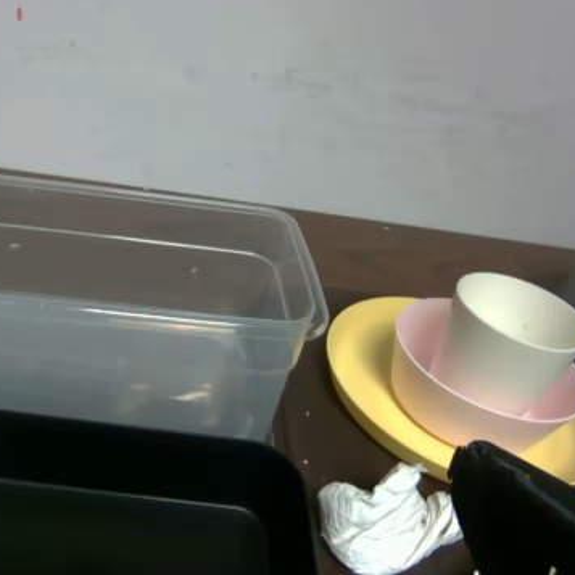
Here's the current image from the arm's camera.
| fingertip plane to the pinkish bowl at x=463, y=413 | 16.7 cm |
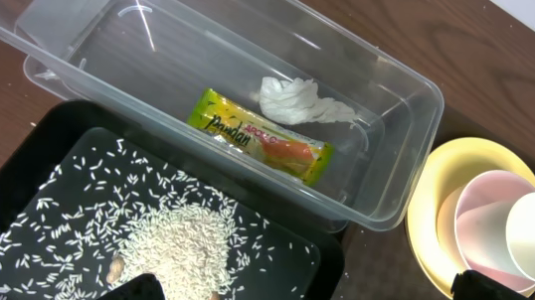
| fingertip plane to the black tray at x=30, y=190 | 16.2 cm |
